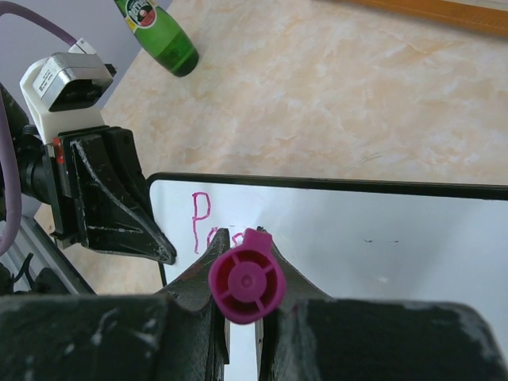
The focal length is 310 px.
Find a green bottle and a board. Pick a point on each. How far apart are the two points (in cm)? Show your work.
Green bottle: pixel (155, 29), depth ≈ 46.9 cm
Board: pixel (362, 245), depth ≈ 16.7 cm
Difference across the image ≈ 34.6 cm
Depth difference = 46.9 - 16.7 = 30.2 cm
Distance = √(difference across the image² + depth difference²) = √(34.6² + 30.2²) = 45.9 cm
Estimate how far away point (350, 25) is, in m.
0.402
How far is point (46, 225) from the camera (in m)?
0.585
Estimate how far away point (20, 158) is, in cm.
27.5
